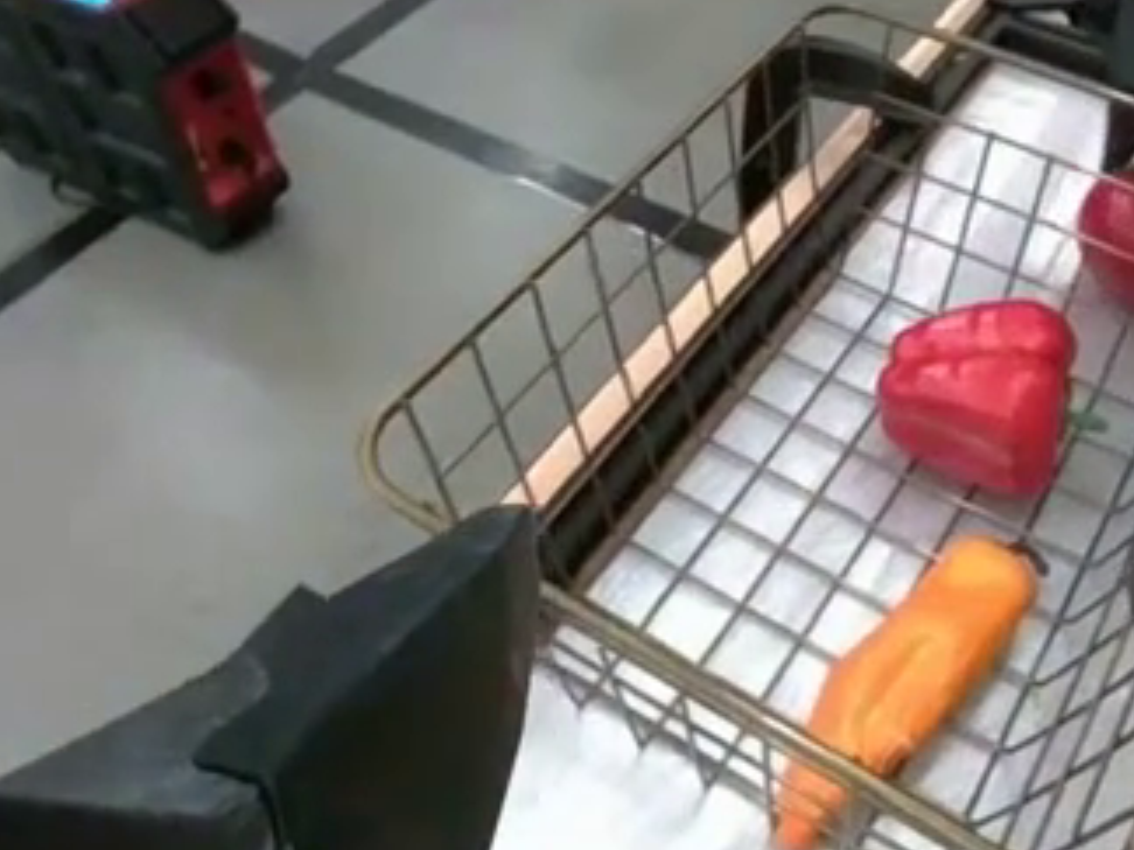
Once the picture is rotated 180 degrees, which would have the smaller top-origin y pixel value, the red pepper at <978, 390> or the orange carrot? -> The orange carrot
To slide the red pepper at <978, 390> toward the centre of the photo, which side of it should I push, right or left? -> Right
